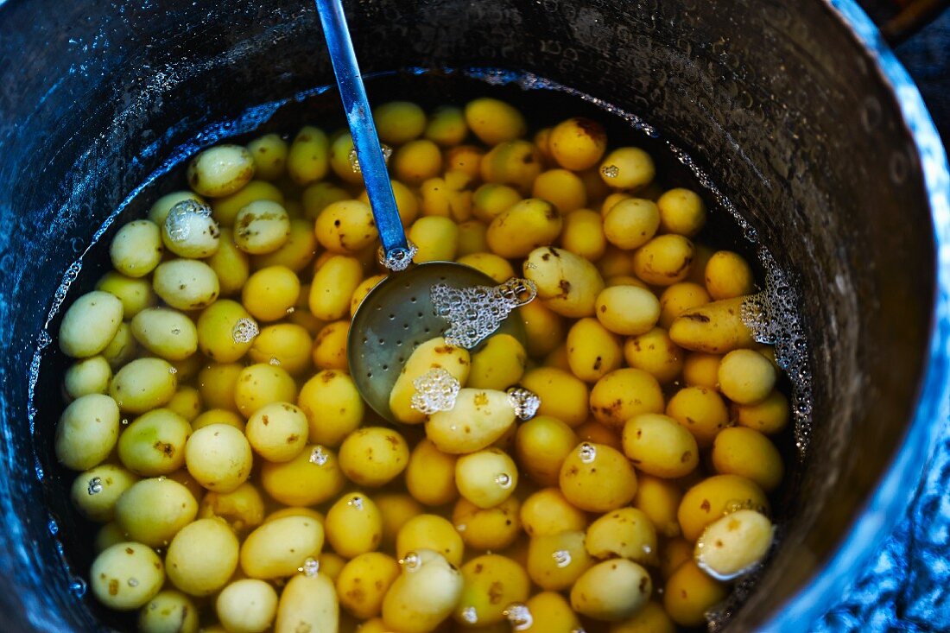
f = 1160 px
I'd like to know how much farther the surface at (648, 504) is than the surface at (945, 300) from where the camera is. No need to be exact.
My estimate is 188 mm.

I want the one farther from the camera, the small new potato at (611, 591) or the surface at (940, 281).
I think the small new potato at (611, 591).

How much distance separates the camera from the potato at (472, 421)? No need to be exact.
It's about 807 mm away.

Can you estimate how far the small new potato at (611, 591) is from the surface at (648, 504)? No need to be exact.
approx 83 mm

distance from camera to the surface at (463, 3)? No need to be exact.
Looks like 947 mm.

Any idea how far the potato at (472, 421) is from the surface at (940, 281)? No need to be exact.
My estimate is 324 mm.

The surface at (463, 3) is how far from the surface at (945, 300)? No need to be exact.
Close to 486 mm.

